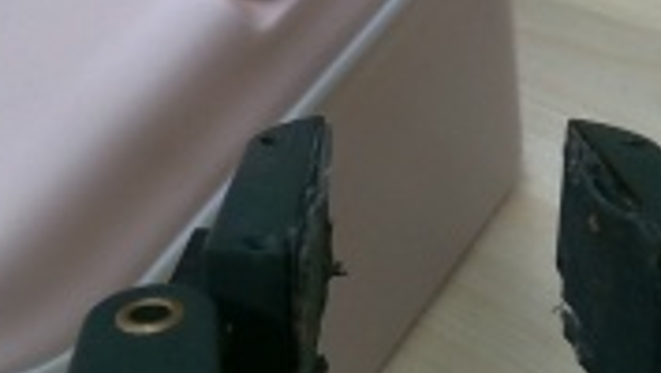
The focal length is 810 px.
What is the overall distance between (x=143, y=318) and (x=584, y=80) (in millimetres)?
242

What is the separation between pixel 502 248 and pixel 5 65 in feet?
0.565

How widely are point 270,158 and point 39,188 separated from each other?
49 millimetres

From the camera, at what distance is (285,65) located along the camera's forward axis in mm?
140

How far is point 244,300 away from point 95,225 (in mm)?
61

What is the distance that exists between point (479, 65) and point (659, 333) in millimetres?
134

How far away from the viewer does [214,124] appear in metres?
0.136

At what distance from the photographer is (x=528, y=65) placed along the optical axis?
296 millimetres

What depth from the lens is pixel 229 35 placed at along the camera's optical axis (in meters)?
0.132

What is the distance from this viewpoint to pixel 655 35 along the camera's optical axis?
287mm

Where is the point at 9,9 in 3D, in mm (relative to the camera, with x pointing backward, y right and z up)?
(-139, -54, 30)

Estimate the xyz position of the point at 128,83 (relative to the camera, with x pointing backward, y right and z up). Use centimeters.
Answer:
(-12.8, -3.1, 1.6)

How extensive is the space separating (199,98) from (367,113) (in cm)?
4.2

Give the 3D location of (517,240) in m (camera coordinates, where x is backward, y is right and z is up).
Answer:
(-0.262, 0.061, -0.017)

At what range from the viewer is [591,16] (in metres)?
0.299

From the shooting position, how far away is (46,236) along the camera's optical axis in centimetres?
12.6

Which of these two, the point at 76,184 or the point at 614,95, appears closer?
the point at 76,184

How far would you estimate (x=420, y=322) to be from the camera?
0.256 m

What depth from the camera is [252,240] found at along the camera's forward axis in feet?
0.252
